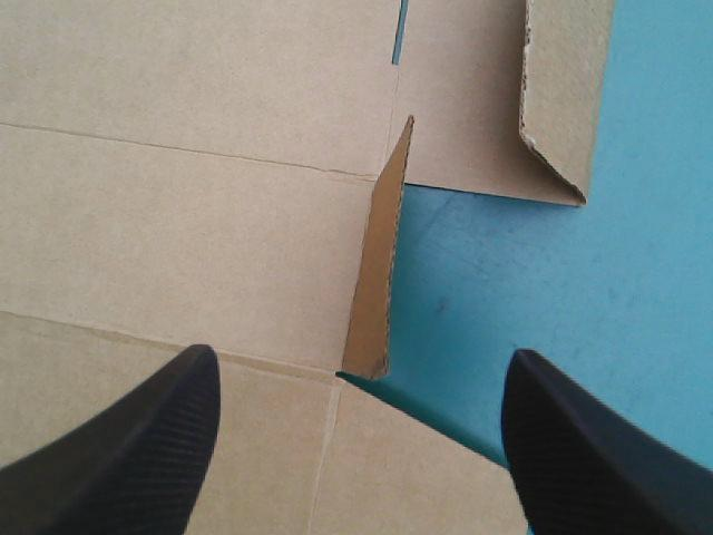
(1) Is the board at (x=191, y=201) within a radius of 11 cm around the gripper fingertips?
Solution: no
